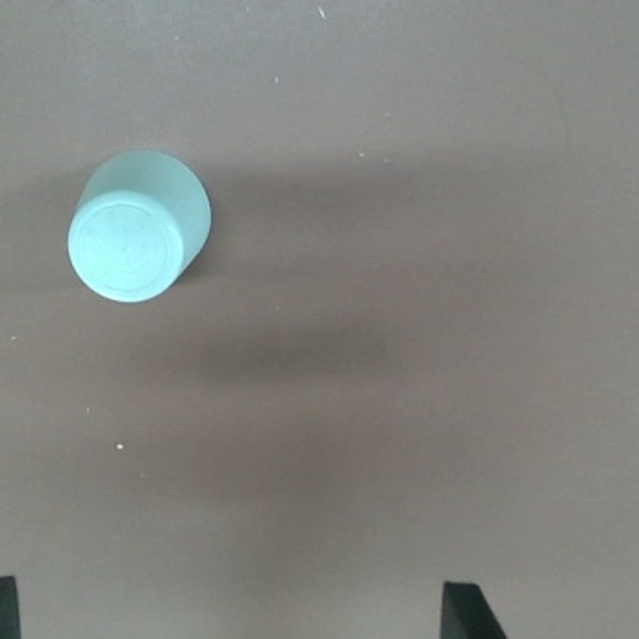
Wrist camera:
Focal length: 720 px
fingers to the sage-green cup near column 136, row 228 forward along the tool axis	8 inches
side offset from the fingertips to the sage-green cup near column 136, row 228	2 inches to the left
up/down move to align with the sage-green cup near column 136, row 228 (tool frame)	4 inches up
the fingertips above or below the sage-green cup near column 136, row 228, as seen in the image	below
